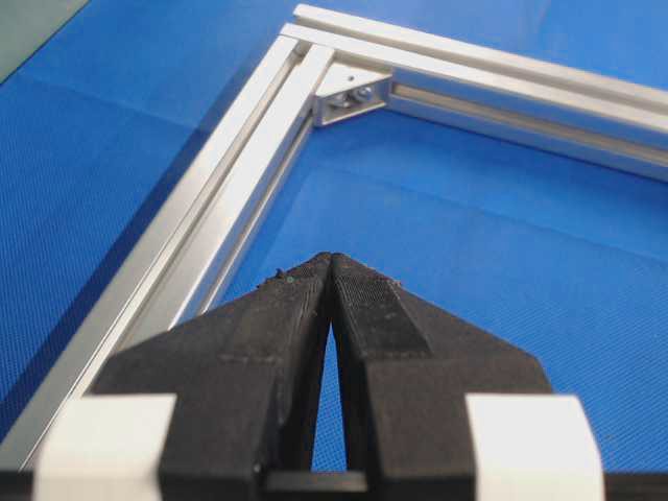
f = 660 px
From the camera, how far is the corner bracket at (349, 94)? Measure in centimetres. 31.2 cm
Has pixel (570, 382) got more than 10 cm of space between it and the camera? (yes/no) yes
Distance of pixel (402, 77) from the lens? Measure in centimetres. 31.5 cm
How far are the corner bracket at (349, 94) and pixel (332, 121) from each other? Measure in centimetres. 1.5 cm
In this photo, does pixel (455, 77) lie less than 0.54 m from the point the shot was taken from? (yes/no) yes
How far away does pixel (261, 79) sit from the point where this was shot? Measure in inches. 11.8 in
